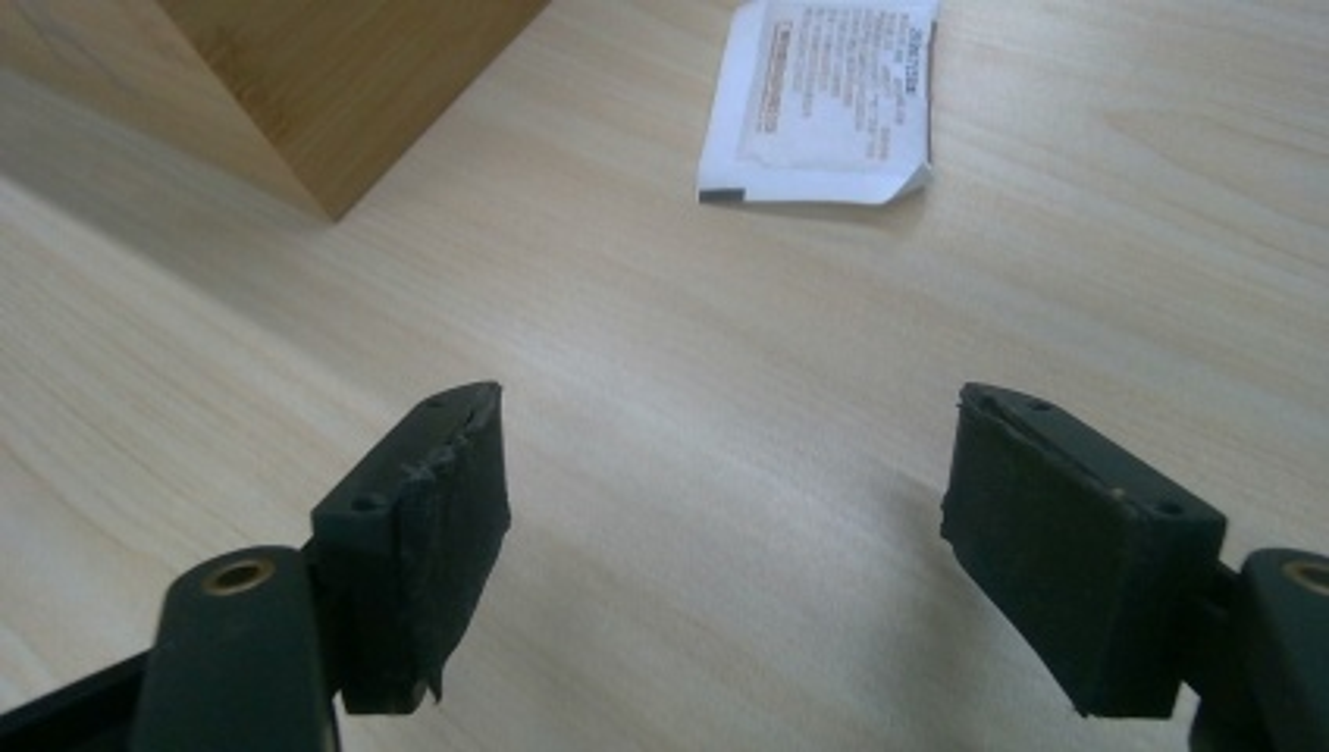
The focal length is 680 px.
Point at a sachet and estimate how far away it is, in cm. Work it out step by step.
Location: (822, 104)
Opposite edges: (715, 98), (928, 104)
Size in the image = √((928 - 715)² + (104 - 98)²) = 213 px
Actual size ≈ 4.8 cm
Depth = focal length × actual size / size in the image = 680 × 4.8 / 213 = 15.3 cm
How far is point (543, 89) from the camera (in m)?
0.17
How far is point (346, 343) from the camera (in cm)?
14.2
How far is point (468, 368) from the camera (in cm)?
13.7
